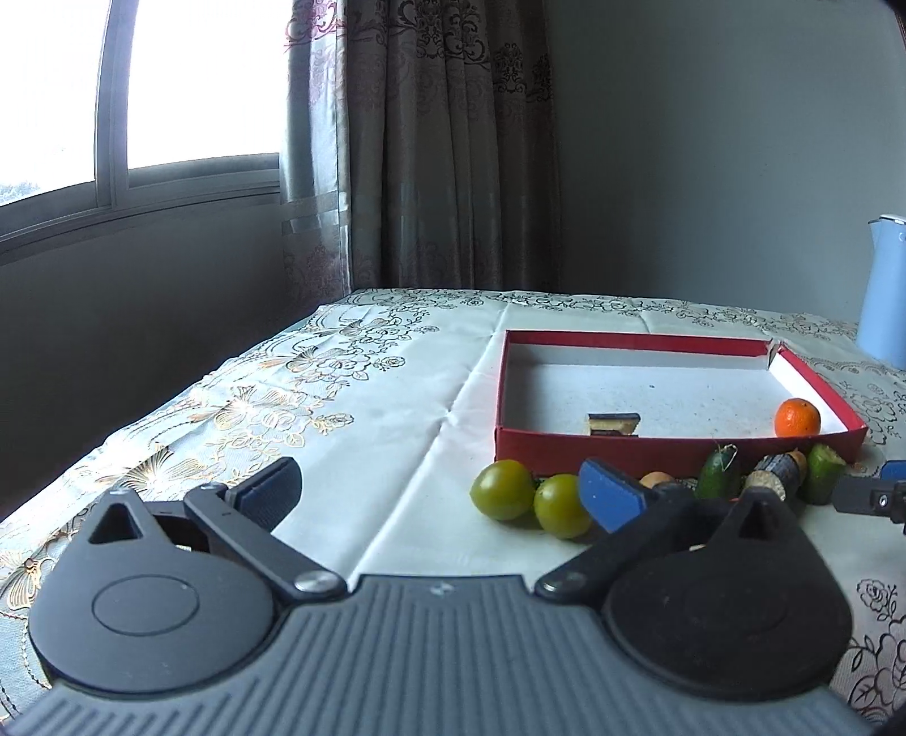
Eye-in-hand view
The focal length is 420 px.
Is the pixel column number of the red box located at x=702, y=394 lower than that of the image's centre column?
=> no
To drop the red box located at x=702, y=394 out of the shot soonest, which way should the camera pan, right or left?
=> left
